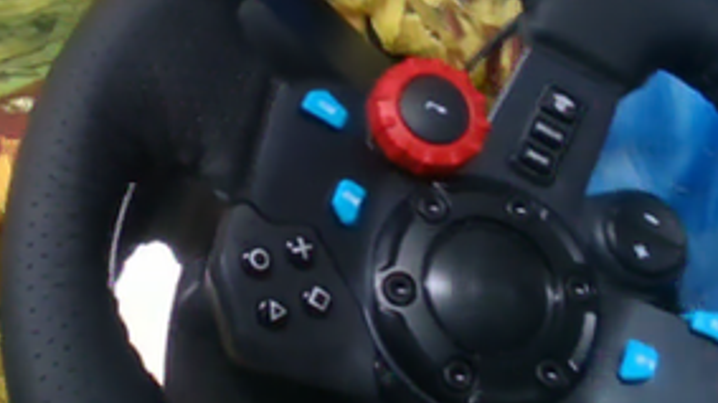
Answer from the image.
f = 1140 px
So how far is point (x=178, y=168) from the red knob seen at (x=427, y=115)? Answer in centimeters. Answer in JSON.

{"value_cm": 7.6}

